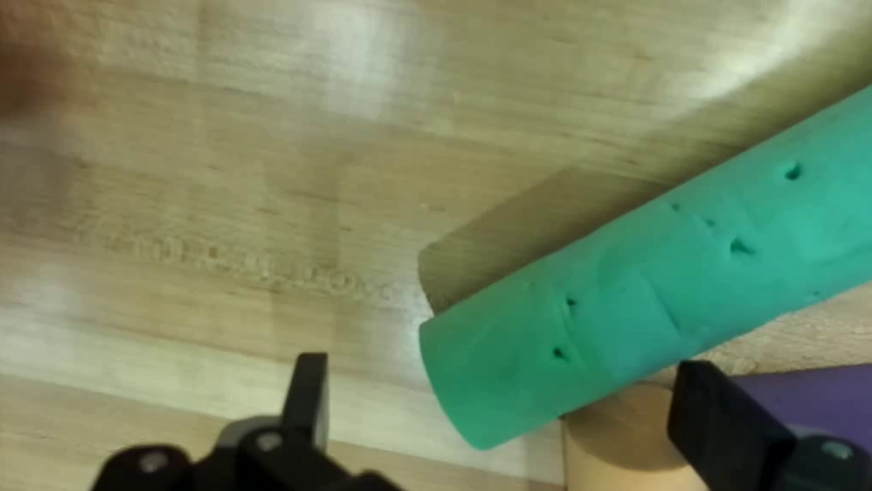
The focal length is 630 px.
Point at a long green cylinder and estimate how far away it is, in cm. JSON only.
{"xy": [808, 217], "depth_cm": 12.7}
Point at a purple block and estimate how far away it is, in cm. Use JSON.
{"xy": [865, 402], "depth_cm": 16.1}
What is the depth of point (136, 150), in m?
0.17
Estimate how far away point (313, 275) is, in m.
0.18
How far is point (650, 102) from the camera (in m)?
0.15
